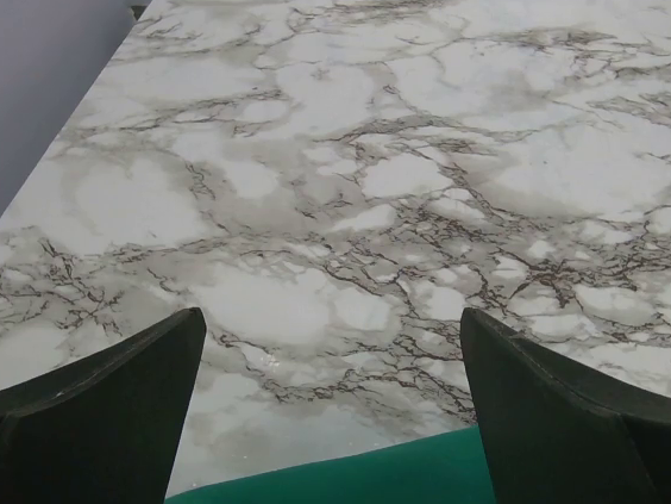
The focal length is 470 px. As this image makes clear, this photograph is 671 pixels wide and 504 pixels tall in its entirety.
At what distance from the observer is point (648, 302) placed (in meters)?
0.243

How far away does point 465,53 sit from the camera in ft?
1.276

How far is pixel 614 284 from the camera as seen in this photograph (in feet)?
0.822

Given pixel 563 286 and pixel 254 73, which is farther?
pixel 254 73

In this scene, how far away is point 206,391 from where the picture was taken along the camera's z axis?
23.3cm

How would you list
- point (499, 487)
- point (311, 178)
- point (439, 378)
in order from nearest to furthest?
point (499, 487), point (439, 378), point (311, 178)

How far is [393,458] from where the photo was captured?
0.524 ft

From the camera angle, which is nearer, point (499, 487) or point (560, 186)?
point (499, 487)

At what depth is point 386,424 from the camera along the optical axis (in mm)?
217

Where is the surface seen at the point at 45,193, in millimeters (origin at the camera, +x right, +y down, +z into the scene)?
(-200, -40, 326)

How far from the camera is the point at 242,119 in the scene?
35.7cm

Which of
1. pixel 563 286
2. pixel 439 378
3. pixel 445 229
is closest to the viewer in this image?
pixel 439 378

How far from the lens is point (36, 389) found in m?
0.086

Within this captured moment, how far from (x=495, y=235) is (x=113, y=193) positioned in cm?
25.2

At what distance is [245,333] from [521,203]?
0.185m

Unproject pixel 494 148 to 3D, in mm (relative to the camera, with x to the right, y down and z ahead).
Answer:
(110, -72, 320)

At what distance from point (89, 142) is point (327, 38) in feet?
0.709

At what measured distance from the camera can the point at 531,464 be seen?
0.303ft

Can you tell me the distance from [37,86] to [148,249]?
211 mm

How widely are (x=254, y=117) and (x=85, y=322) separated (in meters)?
0.188

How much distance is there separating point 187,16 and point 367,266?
1.119ft

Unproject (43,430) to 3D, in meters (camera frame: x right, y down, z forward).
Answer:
(-0.046, 0.028, 0.074)
